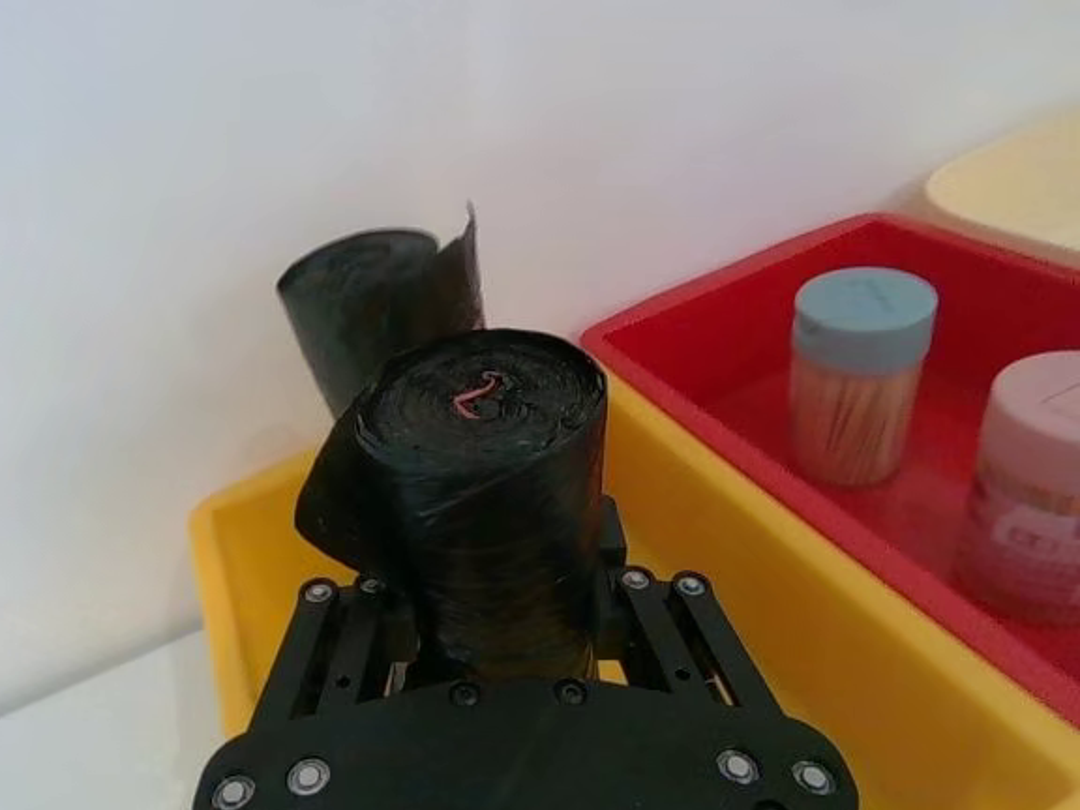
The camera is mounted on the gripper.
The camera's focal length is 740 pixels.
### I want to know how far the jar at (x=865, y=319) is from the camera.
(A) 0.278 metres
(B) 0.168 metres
A

